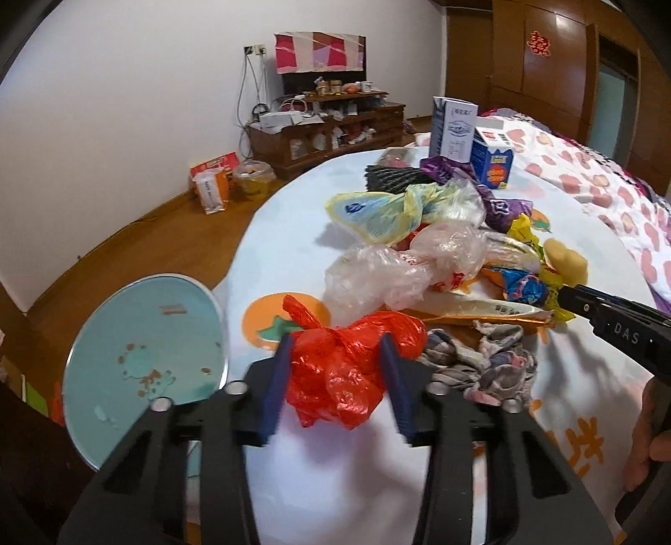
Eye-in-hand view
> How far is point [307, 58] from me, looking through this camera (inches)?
~60.4 in
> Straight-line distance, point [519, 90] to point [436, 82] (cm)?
~141.8 cm
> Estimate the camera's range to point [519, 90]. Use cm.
~200.9 cm
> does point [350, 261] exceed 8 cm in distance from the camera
Yep
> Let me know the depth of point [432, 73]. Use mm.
~2847 mm
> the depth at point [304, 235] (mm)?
~259 mm
